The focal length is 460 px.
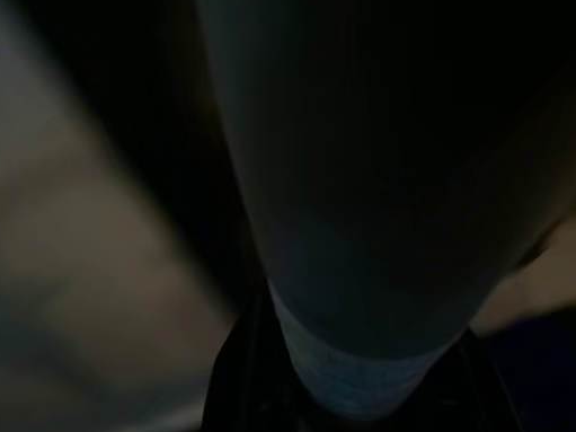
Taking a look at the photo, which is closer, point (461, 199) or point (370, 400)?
point (461, 199)

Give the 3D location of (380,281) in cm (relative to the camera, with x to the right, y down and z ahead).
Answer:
(0.9, 0.6, 4.5)

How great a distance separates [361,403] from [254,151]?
0.142 ft

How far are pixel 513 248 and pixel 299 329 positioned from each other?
29mm

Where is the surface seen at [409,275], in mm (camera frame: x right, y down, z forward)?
(12, 6, 44)

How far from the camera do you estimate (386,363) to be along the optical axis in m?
0.055

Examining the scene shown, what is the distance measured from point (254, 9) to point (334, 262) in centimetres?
2.4

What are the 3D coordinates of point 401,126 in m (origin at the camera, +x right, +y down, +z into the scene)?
(0.009, -0.007, 0.035)

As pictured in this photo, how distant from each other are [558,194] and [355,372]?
32mm

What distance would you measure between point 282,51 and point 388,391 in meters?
0.048

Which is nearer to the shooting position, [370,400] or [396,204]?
[396,204]

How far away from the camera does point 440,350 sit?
0.185 ft

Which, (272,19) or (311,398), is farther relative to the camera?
(311,398)

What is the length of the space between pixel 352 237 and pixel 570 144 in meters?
0.020

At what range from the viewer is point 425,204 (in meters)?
0.038

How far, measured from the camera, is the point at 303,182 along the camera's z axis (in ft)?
0.138

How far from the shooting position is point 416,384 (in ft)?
0.224

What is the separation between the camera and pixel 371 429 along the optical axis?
0.250ft

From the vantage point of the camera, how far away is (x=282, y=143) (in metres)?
0.041

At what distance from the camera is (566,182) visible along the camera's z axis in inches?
1.55

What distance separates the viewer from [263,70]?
0.038 meters
